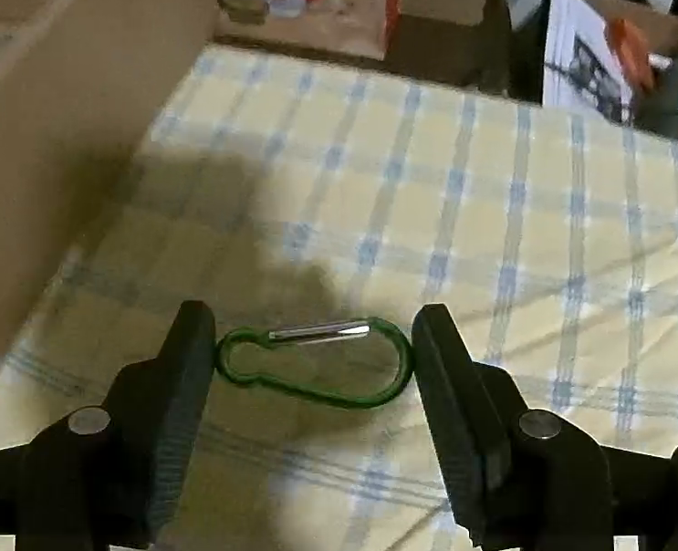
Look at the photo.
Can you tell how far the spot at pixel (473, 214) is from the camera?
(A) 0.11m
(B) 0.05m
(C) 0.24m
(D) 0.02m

(C)

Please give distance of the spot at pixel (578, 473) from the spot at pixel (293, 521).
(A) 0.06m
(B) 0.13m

(B)

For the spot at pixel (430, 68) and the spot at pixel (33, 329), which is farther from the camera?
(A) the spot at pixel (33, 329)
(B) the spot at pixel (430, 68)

(B)

